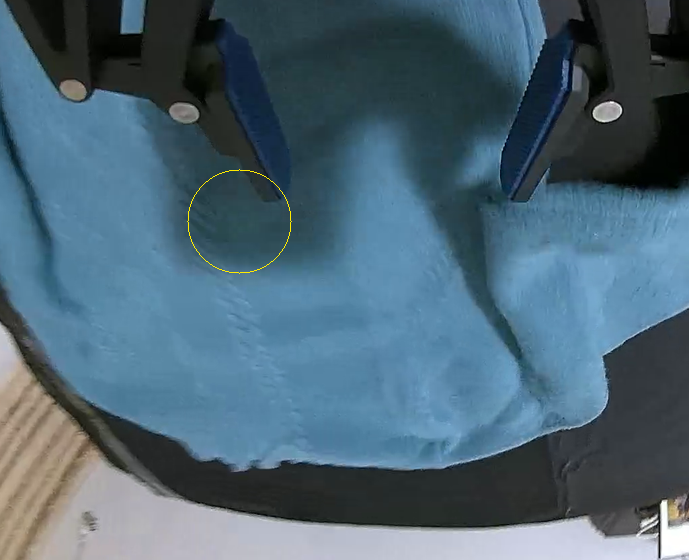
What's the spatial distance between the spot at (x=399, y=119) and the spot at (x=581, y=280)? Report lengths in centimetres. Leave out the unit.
9.0
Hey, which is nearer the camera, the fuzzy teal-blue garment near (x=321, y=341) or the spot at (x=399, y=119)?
spot at (x=399, y=119)
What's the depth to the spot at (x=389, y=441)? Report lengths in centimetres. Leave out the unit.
23.4
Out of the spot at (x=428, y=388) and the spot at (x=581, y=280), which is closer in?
spot at (x=581, y=280)
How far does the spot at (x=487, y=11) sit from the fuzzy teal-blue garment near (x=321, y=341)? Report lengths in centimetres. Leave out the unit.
16.0
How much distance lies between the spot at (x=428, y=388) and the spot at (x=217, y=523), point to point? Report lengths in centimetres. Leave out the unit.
90.7
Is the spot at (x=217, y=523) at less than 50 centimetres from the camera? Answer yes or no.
no
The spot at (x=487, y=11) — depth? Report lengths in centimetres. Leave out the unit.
10.6
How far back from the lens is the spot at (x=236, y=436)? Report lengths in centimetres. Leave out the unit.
27.4
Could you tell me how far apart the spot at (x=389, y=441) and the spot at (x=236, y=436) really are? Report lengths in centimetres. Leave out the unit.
11.4
